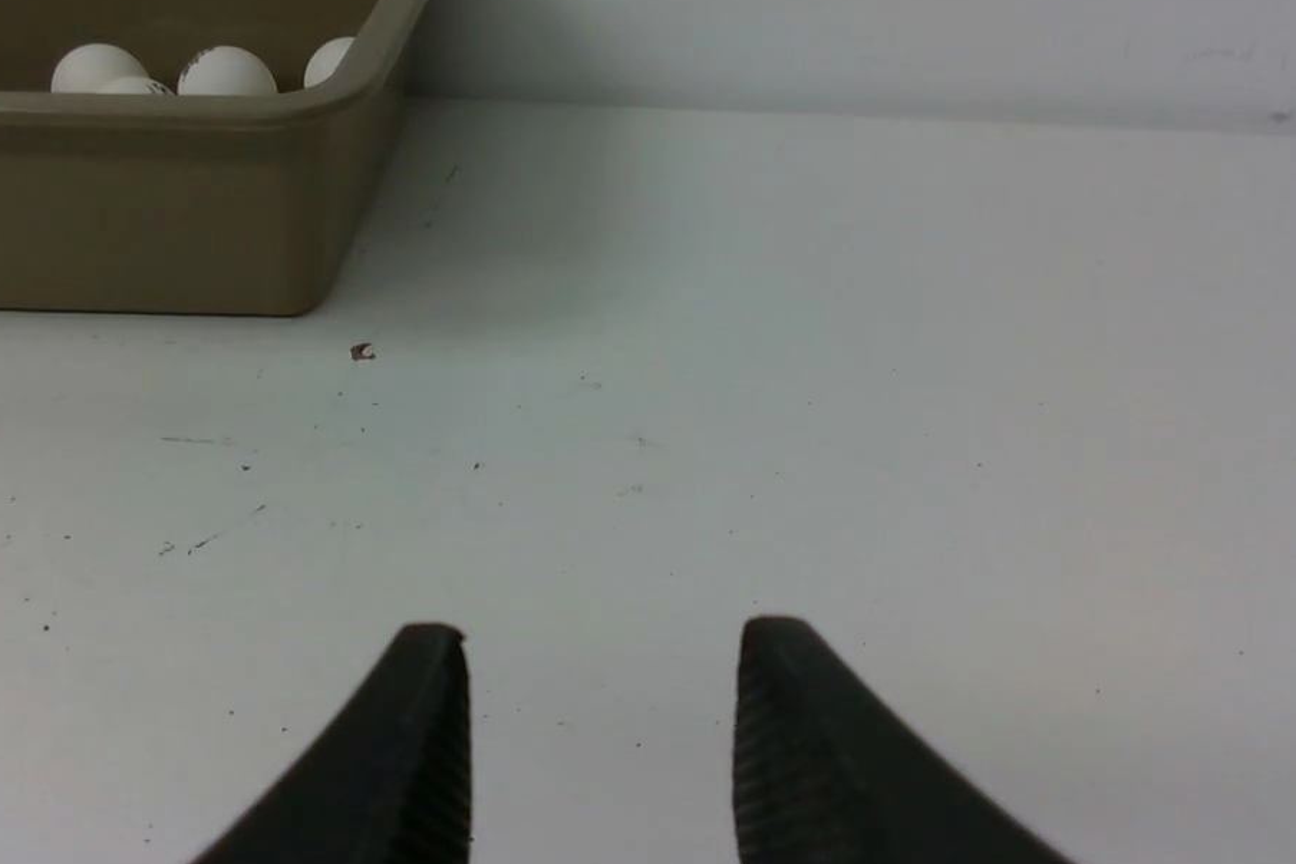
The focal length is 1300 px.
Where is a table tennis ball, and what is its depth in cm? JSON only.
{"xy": [223, 72], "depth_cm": 52.8}
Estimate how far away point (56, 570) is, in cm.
35.0
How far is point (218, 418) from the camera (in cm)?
40.3
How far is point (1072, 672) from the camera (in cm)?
30.6
